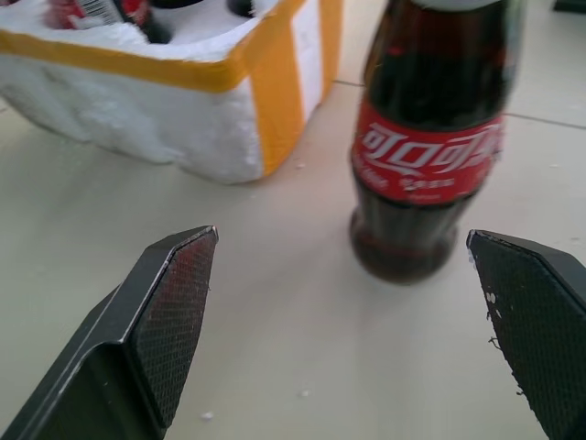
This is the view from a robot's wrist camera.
Input: 70 mm: is the spot at pixel <372, 113> farther than that from the camera? (Y/N)
Output: Y
Input: How long would a straight line from the spot at pixel <297, 28> to the spot at pixel <339, 236> be?
Output: 125 mm
Input: camera distance: the spot at pixel <498, 88> less than the spot at pixel <297, 28>? (Y/N)
Output: Y
Input: Does the spot at pixel <178, 181> lie farther from the camera than the spot at pixel <498, 332>? (Y/N)
Output: Y
Input: what is distance of the spot at pixel <367, 358> to the camera
Output: 188 mm
Input: Tell me the distance from the viewpoint to the spot at pixel <339, 236>.
Output: 232 mm
Input: Please compute the straight-line distance between the spot at pixel <372, 113> and the spot at pixel <498, 88>.
Output: 38 mm
